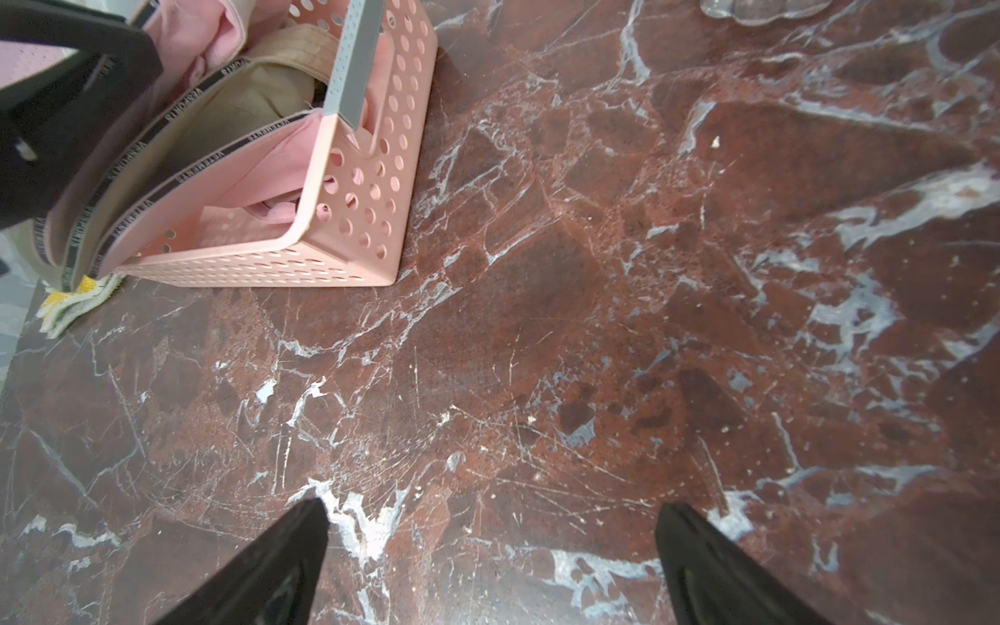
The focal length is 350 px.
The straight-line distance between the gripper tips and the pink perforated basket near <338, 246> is 15 cm.
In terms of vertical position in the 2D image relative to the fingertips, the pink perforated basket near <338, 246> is further up.
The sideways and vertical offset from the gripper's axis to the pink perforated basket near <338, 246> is 8 cm left and 4 cm up.
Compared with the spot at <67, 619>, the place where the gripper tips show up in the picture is higher.
